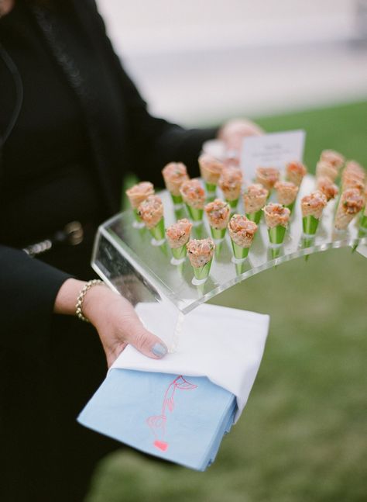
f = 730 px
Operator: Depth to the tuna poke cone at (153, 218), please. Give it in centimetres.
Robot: Roughly 78.3 cm from the viewpoint.
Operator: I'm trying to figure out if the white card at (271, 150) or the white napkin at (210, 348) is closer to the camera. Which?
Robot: The white napkin sits closer.
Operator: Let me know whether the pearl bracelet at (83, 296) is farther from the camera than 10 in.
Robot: yes
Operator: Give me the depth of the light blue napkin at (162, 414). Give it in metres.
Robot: Roughly 0.659 m from the viewpoint.
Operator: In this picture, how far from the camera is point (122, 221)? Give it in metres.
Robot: I'd estimate 0.858 m.
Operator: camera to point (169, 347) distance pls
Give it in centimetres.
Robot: I'd estimate 71.5 cm.
